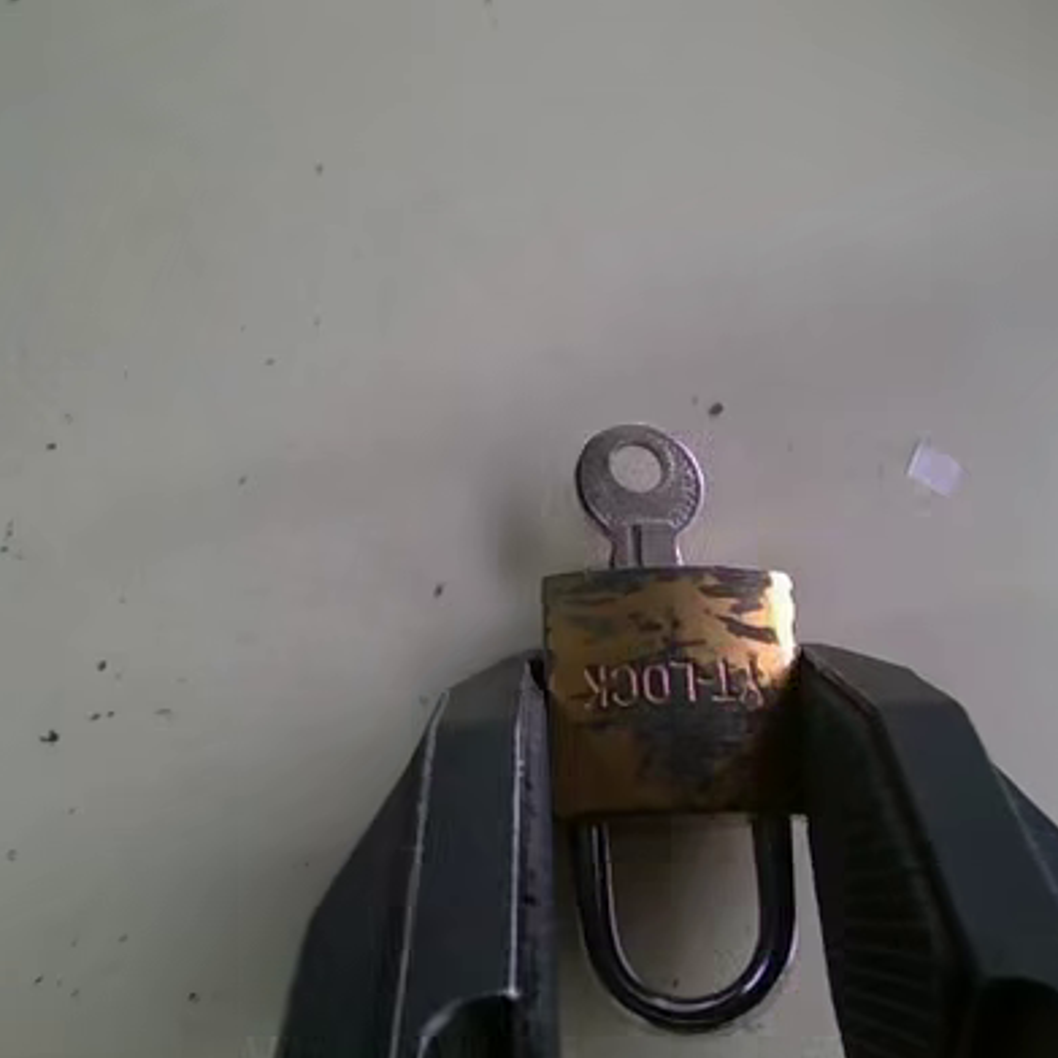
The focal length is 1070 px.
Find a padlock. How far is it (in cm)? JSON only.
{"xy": [672, 658], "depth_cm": 9.3}
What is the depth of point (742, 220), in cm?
12.6
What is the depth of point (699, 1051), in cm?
9.8
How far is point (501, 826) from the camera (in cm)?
7.1
